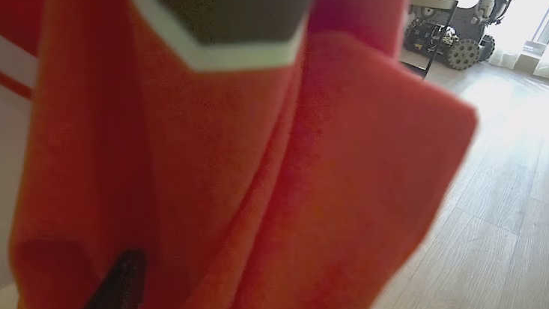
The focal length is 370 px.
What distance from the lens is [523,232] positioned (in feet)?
4.016

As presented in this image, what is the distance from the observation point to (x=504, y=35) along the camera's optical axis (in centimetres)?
377.7

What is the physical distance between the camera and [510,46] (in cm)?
375.7

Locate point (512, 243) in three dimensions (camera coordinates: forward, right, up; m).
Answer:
(1.155, 0.690, -0.262)

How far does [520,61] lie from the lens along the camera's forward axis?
3.728 m

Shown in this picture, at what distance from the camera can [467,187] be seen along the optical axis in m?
1.417

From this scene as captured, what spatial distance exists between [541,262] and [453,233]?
0.788 feet

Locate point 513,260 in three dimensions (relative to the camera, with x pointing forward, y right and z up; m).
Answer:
(1.075, 0.651, -0.292)

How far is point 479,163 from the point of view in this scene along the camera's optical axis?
165.0 cm

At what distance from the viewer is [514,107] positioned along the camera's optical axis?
2.573 m

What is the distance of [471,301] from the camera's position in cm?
88.7

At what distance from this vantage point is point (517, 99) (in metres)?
2.767

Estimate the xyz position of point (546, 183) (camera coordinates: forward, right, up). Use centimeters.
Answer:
(160.4, 105.3, -12.2)

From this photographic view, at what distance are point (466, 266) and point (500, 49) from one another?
3.362 meters

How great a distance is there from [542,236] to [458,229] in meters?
0.282
